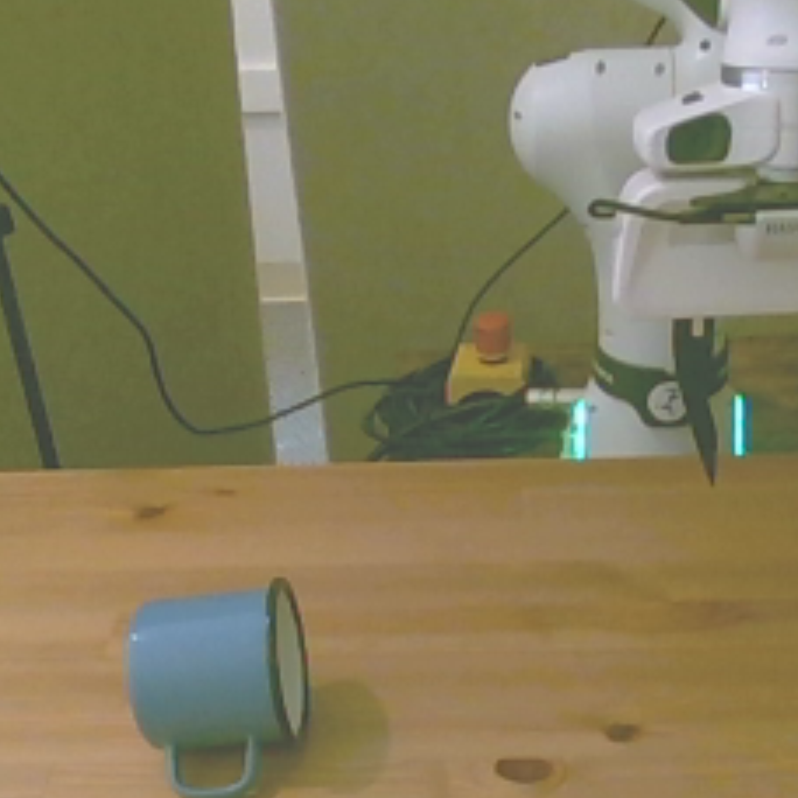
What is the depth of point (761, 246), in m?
0.707
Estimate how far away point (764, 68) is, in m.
0.655
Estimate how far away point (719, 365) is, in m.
0.742
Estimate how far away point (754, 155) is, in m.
0.668
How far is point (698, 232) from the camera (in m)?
0.707
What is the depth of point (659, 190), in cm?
68.8
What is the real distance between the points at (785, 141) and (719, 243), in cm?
6.4
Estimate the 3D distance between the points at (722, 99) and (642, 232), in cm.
7.4
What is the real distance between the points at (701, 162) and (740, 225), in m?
0.046
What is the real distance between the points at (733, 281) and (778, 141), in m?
0.078
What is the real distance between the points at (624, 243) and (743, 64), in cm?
10.1
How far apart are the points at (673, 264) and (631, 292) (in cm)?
2.5
